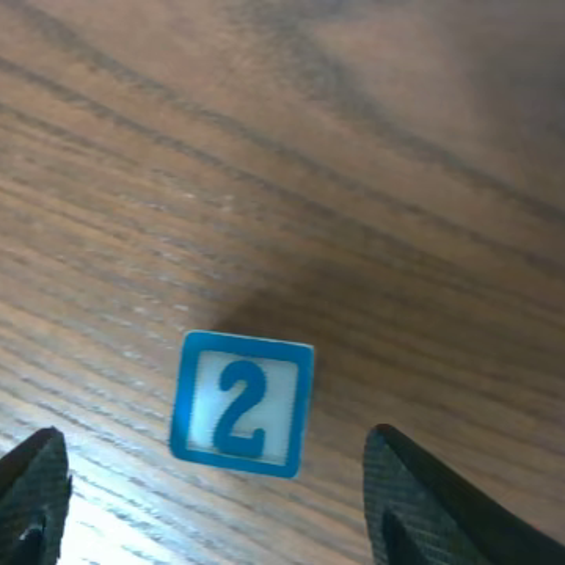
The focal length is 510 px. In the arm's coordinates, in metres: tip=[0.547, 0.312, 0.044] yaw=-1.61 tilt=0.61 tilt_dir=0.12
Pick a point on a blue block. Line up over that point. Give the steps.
Blue block: at (242, 399)
Going straight down, the gripper lands at: (216, 453)
Error right in the image ≈ 0.006 m
Error up in the image ≈ 0.011 m
Image right, in the arm's axes = (cos(yaw), sin(yaw)) = (cos(-1.61), sin(-1.61)) = (-0.039, -0.999)
Image up, in the arm's axes = (-sin(yaw), cos(yaw)) = (0.999, -0.039)
Move = error right × image right + error up × image up = 0.006 × (-0.039, -0.999) + 0.011 × (0.999, -0.039) = (0.011, -0.006) m
Goal = tip + move = (0.547, 0.312) + (0.011, -0.006) = (0.558, 0.306) m
Length of the move = √(0.011² + (-0.006)²) = 0.013 m
Already lined up (within 0.02 m)? 0.013 < 0.02, so yes
